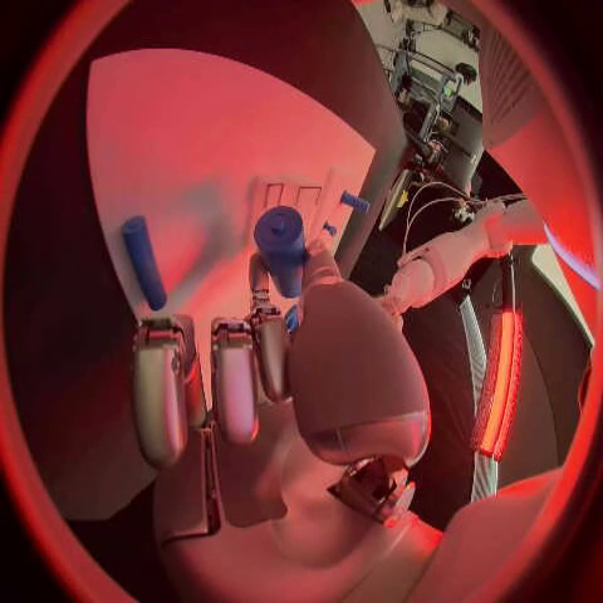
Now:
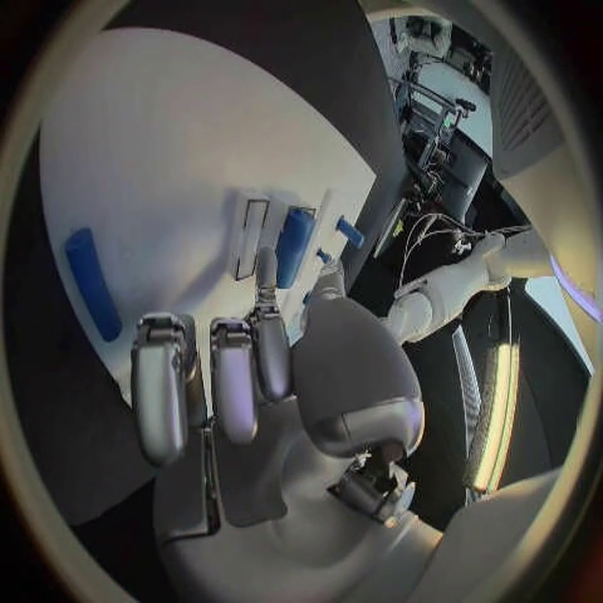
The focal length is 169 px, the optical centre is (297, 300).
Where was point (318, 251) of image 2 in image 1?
[325, 225]
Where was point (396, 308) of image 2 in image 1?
[399, 275]
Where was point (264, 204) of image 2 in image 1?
[278, 186]
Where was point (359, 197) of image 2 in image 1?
[360, 172]
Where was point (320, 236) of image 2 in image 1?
[327, 210]
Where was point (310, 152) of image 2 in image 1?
[314, 139]
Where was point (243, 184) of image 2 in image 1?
[261, 172]
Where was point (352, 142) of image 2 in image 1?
[350, 124]
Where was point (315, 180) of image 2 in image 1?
[319, 161]
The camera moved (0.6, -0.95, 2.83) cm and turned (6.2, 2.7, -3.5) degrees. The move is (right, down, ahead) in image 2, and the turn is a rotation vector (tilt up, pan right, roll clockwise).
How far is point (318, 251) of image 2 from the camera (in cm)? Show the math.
Same point in image 1: (325, 225)
Lens distortion: too large to triangulate
Estimated depth ≈ 23.5 cm
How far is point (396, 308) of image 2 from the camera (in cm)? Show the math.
Same point in image 1: (399, 275)
Lens distortion: too large to triangulate
Estimated depth ≈ 34.0 cm
